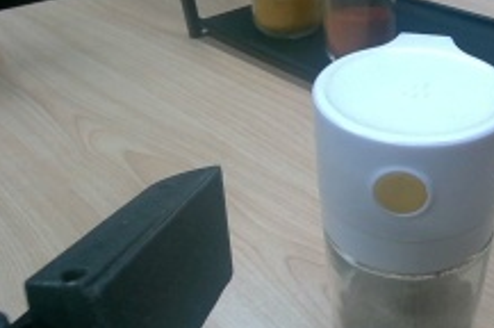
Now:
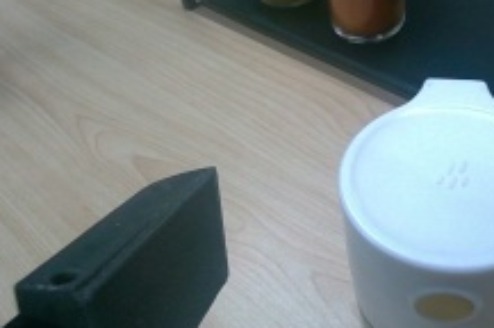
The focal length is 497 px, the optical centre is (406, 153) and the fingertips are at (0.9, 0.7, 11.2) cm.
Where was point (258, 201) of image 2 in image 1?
[240, 194]
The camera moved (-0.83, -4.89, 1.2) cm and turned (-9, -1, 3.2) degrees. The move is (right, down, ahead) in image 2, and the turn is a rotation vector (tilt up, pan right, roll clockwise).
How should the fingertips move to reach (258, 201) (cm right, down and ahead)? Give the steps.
Match in image 1: (240, 194)
Lens distortion: small
Corrected for the turn = (240, 194) rotated by (9, 1, -3.2) degrees = (250, 125)
Disparity in y = 125 - 201 = -76 px
Pixels from centre = 125 - 153 = -28 px
Depth = (focal length × move down - pixels from centre × move ahead) / disparity = (497 × (-4.89) - (-28) × 1.2) / (-76) = (-2430.33 - (-33.6)) / (-76) = -2396.73 / (-76) = 31.5 cm
Right of the camera = (x - centre x) × depth / focal length = (258 - 406) × 31.5 / 497 = -9.4 cm
Down from the camera = (y - centre y) × depth / focal length = (201 - 153) × 31.5 / 497 = 3.0 cm
From the fingertips = (right, down, depth) - fingertips = (-9.4, 3.0, 31.5) - (0.9, 0.7, 11.2) = (-10.3, 2.3, 20.3) cm
Between the fingers? no
